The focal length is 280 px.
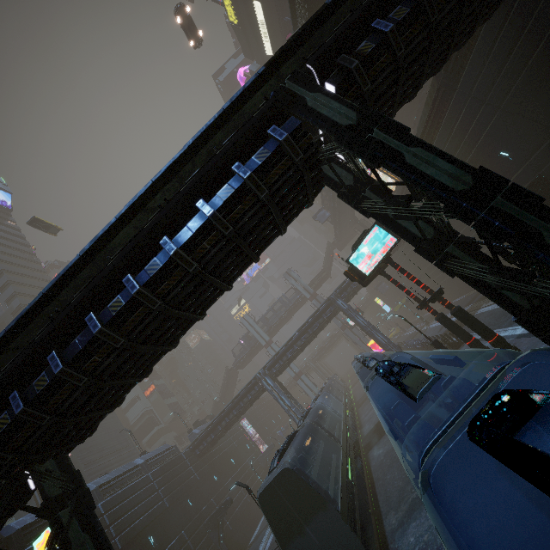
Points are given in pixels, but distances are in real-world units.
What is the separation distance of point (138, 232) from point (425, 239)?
304 inches

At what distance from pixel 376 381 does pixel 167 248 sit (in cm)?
908

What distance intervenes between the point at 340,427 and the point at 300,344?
36.3ft

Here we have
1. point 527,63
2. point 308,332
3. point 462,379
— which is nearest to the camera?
point 462,379

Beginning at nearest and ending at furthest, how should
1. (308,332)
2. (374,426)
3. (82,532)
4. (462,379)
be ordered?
(462,379) → (82,532) → (374,426) → (308,332)

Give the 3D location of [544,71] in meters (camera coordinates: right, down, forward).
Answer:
(13.42, -10.12, 13.70)

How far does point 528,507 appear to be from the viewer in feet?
9.00

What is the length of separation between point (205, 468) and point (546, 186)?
4261 cm

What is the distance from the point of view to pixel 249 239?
7.92 m

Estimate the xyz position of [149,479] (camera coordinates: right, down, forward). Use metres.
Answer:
(-12.35, 20.16, 27.16)

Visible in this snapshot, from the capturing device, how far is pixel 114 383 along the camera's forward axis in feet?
25.5

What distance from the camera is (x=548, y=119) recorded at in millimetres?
15195

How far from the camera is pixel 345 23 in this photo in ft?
23.9

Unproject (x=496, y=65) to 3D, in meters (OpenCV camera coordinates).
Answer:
(11.98, -11.32, 14.88)

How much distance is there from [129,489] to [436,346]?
94.5 feet

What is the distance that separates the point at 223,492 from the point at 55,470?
31.3m

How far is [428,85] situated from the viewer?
3028 cm

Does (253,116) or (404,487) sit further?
(404,487)

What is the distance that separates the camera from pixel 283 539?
36.7ft

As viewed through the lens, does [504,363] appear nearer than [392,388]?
Yes

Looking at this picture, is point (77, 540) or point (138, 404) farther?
point (138, 404)

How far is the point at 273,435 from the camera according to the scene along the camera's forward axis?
5631 centimetres

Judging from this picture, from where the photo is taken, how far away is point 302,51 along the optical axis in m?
7.39
